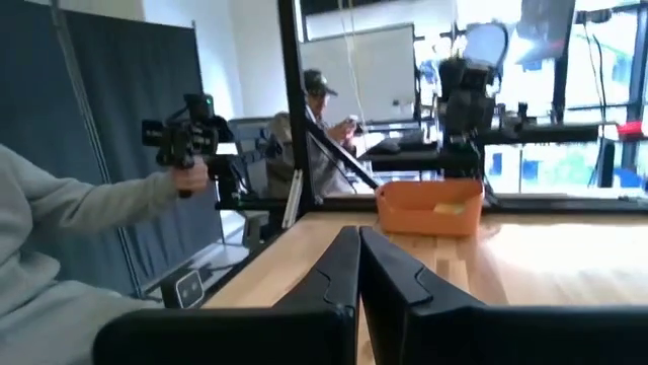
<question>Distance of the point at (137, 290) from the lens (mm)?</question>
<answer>2147 millimeters</answer>
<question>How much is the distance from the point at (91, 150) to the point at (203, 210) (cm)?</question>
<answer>104.2 centimeters</answer>
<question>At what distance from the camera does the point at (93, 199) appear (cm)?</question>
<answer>59.9 centimeters</answer>
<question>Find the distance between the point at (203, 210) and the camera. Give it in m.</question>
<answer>2.766 meters</answer>
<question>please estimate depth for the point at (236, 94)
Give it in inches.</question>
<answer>131.7 inches</answer>
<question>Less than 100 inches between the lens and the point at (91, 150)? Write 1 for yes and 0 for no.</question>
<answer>1</answer>
